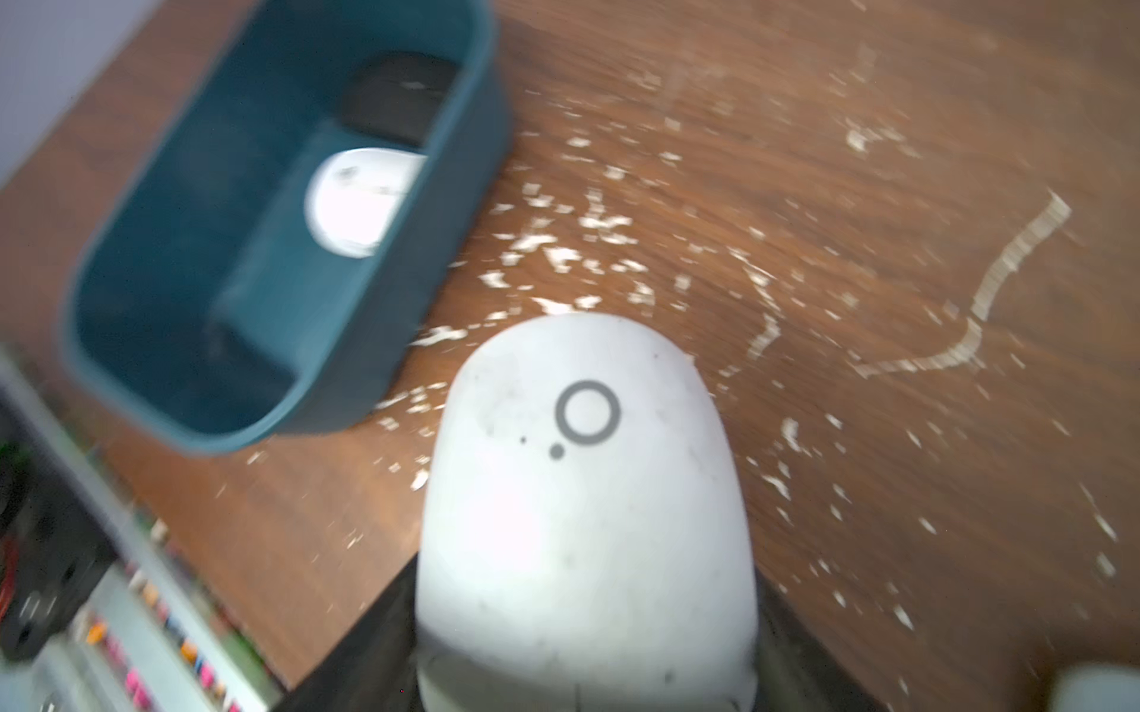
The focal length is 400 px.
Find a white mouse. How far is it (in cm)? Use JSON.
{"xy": [588, 579], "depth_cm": 5.4}
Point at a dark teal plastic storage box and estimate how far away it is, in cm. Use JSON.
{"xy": [239, 334], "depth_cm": 24.4}
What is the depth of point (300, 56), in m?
0.24
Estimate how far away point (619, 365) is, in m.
0.07
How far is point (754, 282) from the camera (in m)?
0.20
